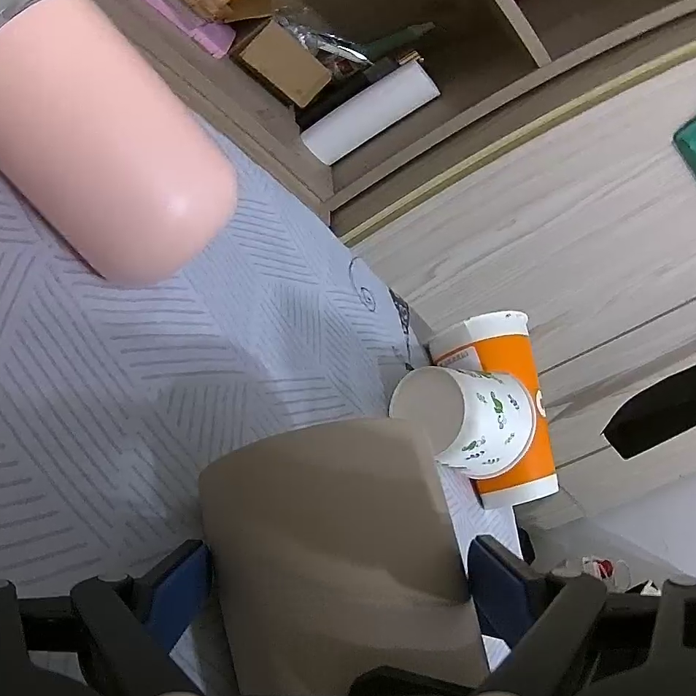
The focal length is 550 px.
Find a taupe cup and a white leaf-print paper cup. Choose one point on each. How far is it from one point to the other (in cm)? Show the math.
Taupe cup: at (328, 527), depth ≈ 12.9 cm
White leaf-print paper cup: at (474, 417), depth ≈ 30.3 cm
Gap in the image plane ≈ 8.6 cm
Depth gap = 30.3 - 12.9 = 17.4 cm
Distance = √(gap in the image plane² + depth gap²) = √(8.6² + 17.4²) = 19.4 cm
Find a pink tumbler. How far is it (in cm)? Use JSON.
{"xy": [87, 133], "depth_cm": 13.6}
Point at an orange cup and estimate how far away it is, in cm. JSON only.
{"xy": [542, 460], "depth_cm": 37.7}
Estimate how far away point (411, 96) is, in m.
0.572
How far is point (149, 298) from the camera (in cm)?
20.2
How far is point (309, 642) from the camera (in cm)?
12.6
